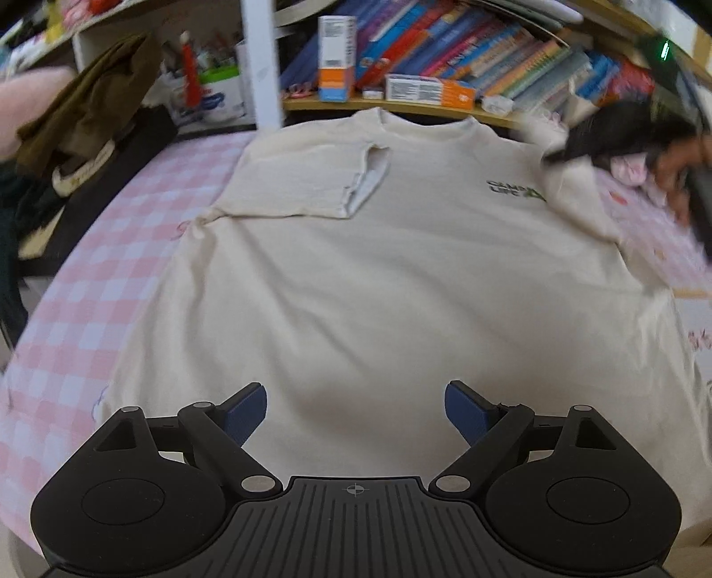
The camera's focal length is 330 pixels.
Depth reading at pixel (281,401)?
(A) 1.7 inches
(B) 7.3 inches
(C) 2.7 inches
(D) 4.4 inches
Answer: (B) 7.3 inches
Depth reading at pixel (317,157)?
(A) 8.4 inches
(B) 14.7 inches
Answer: (B) 14.7 inches
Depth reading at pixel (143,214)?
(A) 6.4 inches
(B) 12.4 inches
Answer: (B) 12.4 inches
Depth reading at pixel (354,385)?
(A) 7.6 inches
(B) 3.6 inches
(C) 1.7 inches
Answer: (A) 7.6 inches
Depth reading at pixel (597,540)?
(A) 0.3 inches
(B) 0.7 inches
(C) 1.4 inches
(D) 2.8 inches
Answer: (C) 1.4 inches
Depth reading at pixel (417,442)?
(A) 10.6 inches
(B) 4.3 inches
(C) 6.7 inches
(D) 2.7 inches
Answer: (C) 6.7 inches
